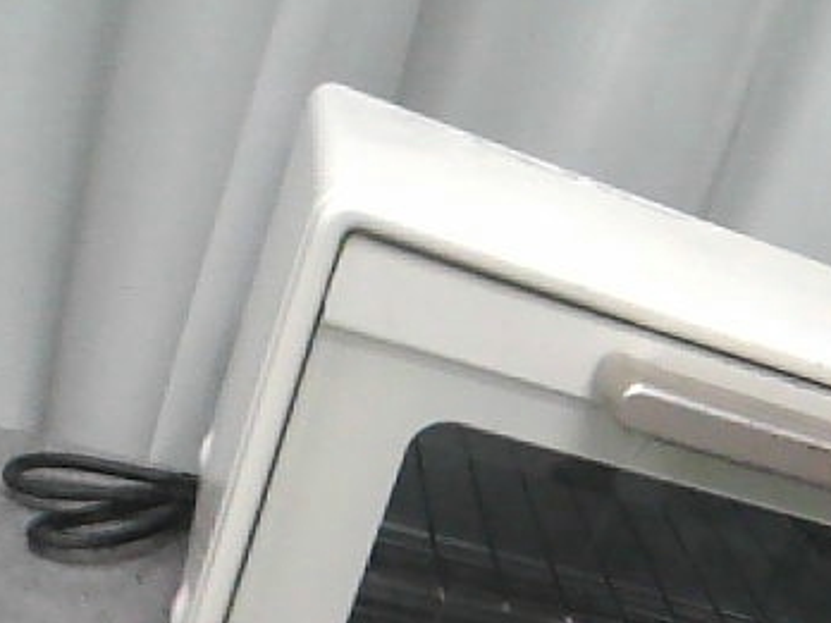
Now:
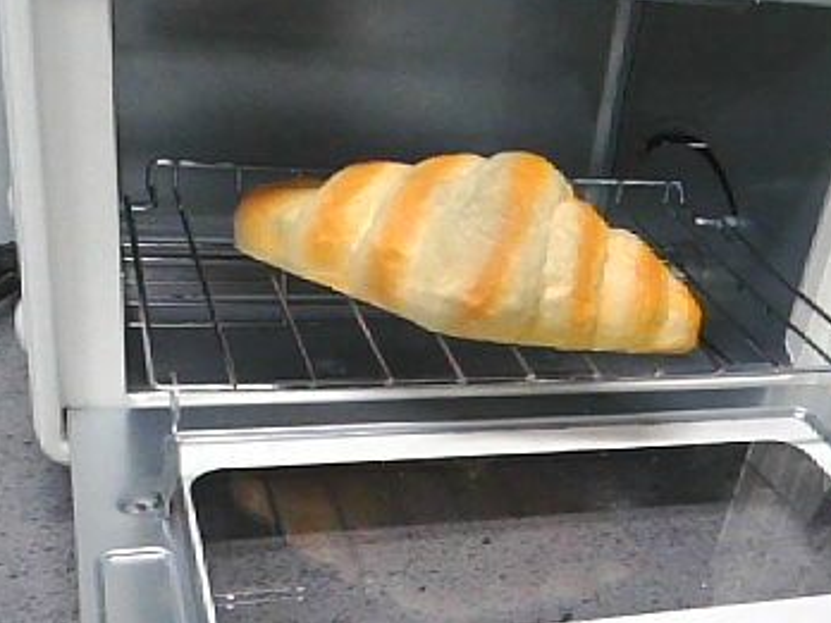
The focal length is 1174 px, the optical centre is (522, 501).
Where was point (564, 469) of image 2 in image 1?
out of view
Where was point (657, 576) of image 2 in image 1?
out of view
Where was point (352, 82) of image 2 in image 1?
hidden
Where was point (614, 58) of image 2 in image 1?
hidden
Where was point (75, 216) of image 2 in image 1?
[270, 553]
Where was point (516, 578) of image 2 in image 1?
out of view
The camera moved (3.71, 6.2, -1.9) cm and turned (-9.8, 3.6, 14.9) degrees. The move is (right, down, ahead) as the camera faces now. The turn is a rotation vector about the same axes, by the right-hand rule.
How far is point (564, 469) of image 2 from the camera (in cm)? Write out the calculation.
In image 1: out of view, so can't triangulate
Depth ≈ 47.6 cm
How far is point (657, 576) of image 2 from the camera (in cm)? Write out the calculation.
In image 1: out of view, so can't triangulate
Depth ≈ 42.0 cm
